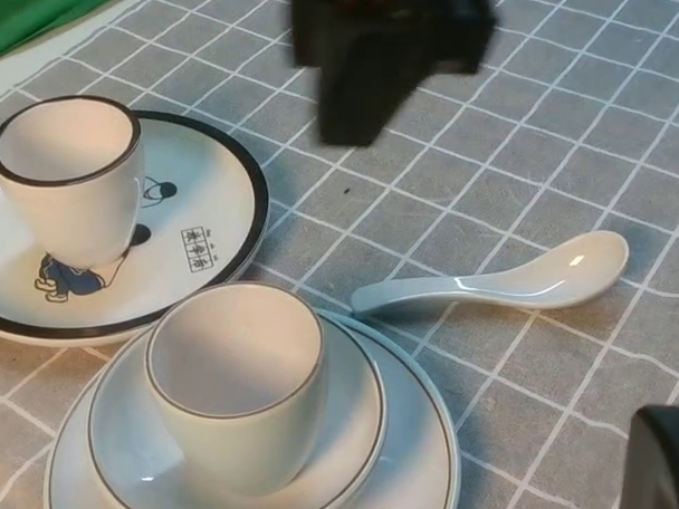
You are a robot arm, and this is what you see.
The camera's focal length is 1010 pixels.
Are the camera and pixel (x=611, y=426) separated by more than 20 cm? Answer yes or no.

Yes

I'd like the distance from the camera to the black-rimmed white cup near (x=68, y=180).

Roughly 49.3 cm

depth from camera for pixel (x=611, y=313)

Roughly 53.5 cm

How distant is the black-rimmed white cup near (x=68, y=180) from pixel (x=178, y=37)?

Roughly 27.8 cm

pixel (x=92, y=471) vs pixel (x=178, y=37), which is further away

Pixel (x=178, y=37)

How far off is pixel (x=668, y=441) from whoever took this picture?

Roughly 10.6 cm

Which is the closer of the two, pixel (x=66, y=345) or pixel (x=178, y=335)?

Pixel (x=178, y=335)

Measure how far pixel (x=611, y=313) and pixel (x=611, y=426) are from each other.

Roughly 7.4 cm

